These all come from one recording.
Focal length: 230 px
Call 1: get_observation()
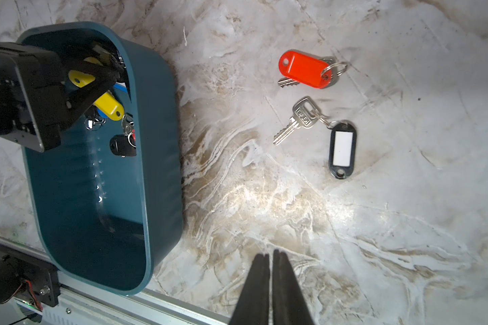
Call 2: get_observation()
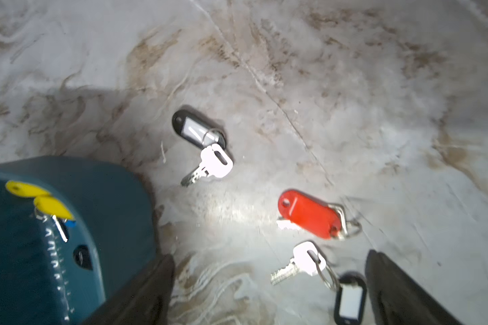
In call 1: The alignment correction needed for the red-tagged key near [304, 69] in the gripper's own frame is 2.7 cm right and 4.7 cm up.
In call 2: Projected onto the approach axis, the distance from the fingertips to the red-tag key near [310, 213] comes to 6.5 cm.
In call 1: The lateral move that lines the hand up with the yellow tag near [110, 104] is 19.1 cm left.
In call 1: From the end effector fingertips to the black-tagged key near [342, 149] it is 13.0 cm.
